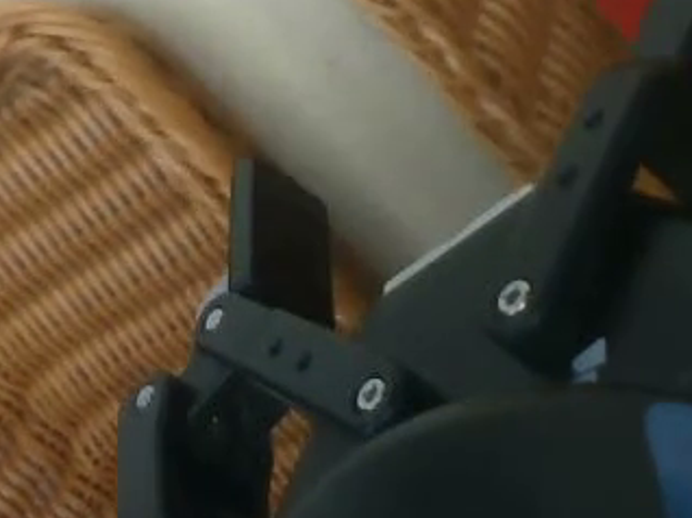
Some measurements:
Tell me the distance from the camera to the surface at 9,299. Tell me briefly.

About 45 centimetres.

I'd like the distance from the camera to the surface at 70,116. Tell me briefly.

Looks like 40 centimetres.

farther from camera: the surface at 18,112 than the surface at 484,142? Write 1 for yes and 0 for no.

1

Checking: how far is the surface at 566,101 from my camera right now? Tell me briefly.

33 centimetres or so.

I need to know which of the surface at 368,225 and the surface at 532,149 is farther from the camera. Tell me briefly.

That would be the surface at 368,225.

So how far is the surface at 368,225 from the surface at 70,116? Tell me briefly.

I get 10 centimetres.

